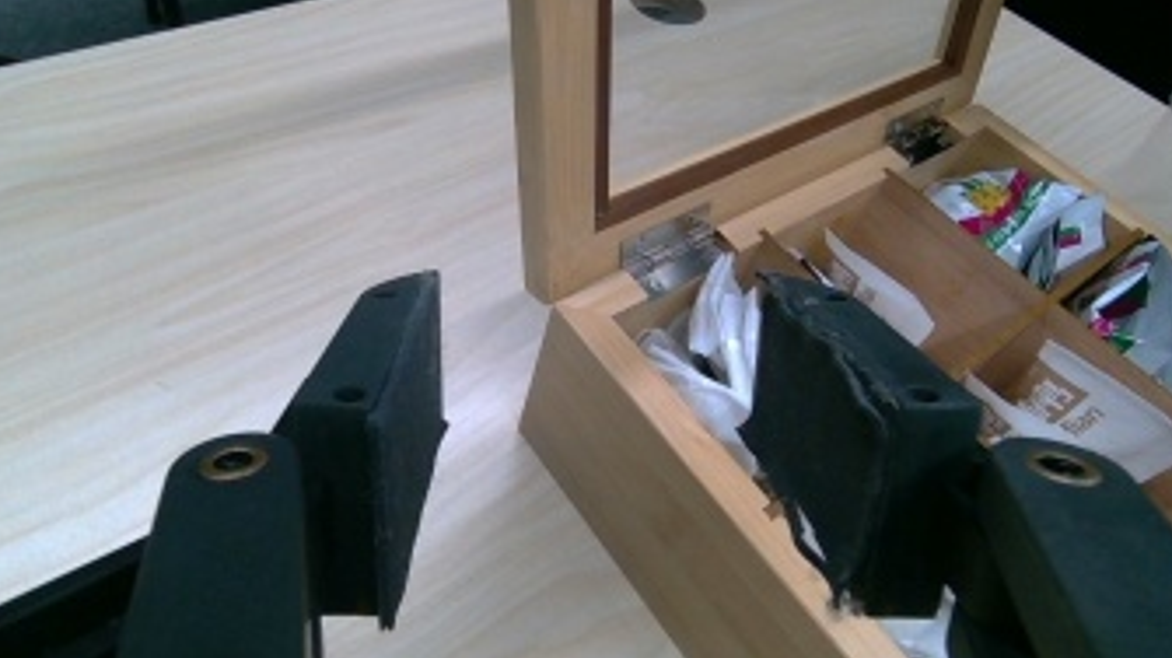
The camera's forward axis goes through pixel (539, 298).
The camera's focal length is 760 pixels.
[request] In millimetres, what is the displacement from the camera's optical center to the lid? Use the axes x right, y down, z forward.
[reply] (59, -79, 225)
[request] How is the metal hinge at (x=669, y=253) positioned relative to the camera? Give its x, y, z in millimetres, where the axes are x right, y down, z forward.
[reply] (41, -14, 240)
